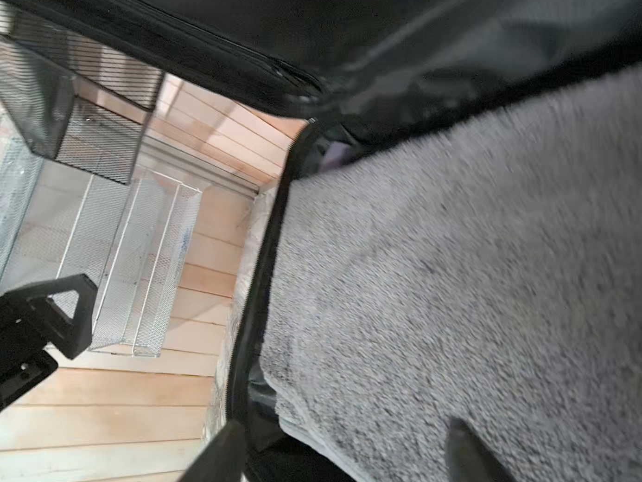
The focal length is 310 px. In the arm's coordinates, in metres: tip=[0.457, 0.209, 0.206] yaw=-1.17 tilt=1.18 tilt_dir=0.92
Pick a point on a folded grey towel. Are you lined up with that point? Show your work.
Folded grey towel: at (521, 285)
Going straight down, the gripper lands at: (477, 432)
Offset right in the picture ≈ 0.035 m
Offset up in the picture ≈ 0.056 m
Picture right, in the arm's axes = (cos(yaw), sin(yaw)) = (cos(-1.17), sin(-1.17)) = (0.390, -0.921)
Picture up, in the arm's axes = (-sin(yaw), cos(yaw)) = (0.921, 0.390)
Move = offset right × picture right + offset up × picture up = 0.035 × (0.390, -0.921) + 0.056 × (0.921, 0.390) = (0.065, -0.010) m
Goal = tip + move = (0.457, 0.209) + (0.065, -0.010) = (0.522, 0.199) m
Distance to move = √(0.065² + (-0.010)²) = 0.066 m
Lined up (within 0.02 m)? 0.066 ≥ 0.02, so no
